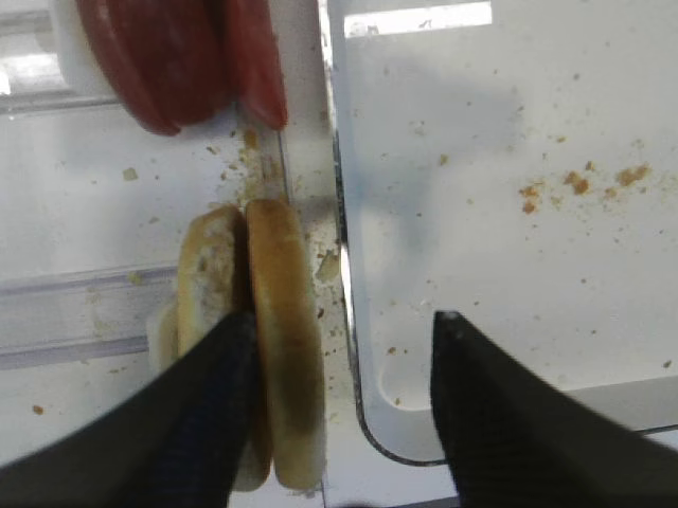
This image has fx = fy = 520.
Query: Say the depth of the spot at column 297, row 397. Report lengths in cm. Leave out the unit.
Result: 13.0
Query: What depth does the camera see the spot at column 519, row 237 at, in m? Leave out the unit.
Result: 0.224
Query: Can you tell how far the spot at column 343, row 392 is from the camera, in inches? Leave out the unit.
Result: 9.3
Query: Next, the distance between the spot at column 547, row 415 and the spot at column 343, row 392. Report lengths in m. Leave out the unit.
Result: 0.170
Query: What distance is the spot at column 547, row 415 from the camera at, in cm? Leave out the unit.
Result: 7.4
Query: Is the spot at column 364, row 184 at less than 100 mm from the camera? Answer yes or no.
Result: no
